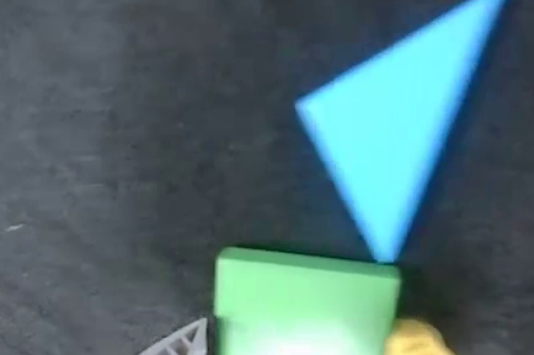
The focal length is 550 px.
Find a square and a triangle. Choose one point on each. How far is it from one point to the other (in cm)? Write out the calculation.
Square: at (304, 334), depth ≈ 12.0 cm
Triangle: at (404, 125), depth ≈ 10.4 cm
Gap across the image ≈ 4.5 cm
Depth gap = 12.0 − 10.4 = 1.6 cm
Straight-line distance = √(gap across the image² + depth gap²) = √(4.5² + 1.6²) = 4.8 cm
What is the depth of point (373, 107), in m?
0.104
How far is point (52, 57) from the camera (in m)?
0.113
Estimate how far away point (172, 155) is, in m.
0.116
